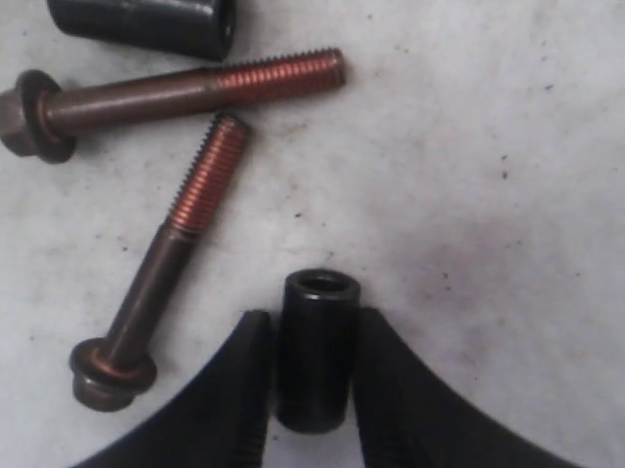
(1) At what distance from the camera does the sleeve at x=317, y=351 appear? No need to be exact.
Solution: About 4 inches
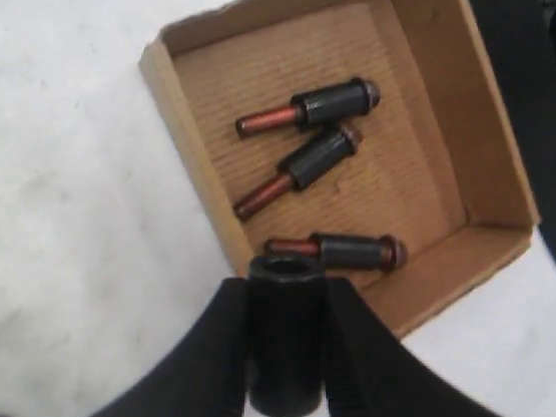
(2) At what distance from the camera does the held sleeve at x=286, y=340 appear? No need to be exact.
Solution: About 4 inches
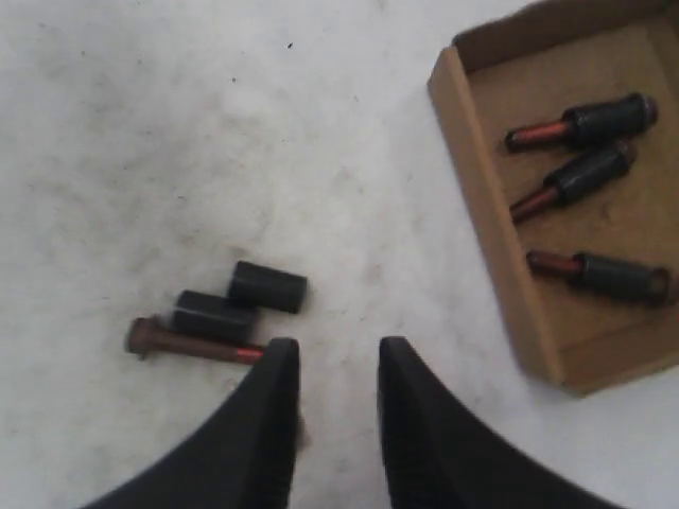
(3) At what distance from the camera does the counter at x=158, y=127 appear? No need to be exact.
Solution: About 11 inches
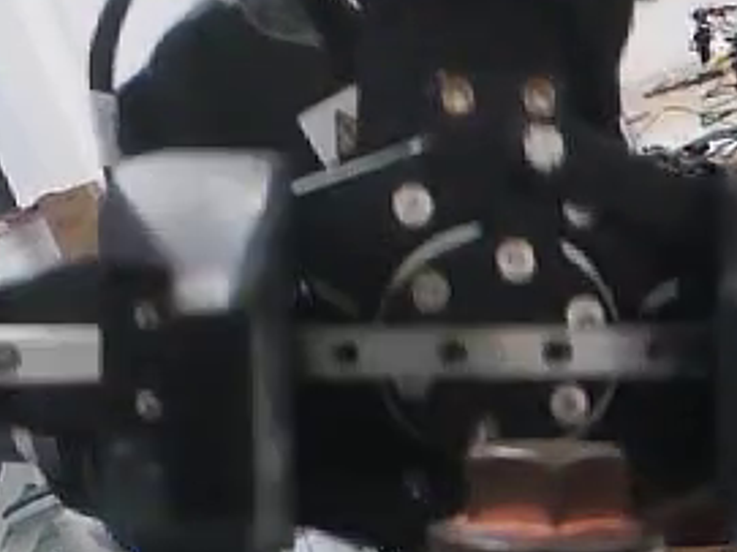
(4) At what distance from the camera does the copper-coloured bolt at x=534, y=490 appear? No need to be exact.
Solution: About 4 inches
